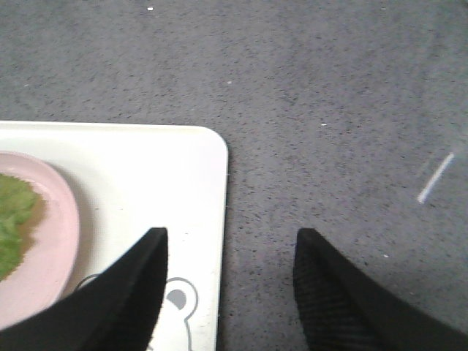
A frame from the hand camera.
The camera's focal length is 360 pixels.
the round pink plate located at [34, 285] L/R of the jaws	left
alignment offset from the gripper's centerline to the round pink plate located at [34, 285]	16 centimeters left / 13 centimeters down
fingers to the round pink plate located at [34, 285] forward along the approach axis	14 centimeters
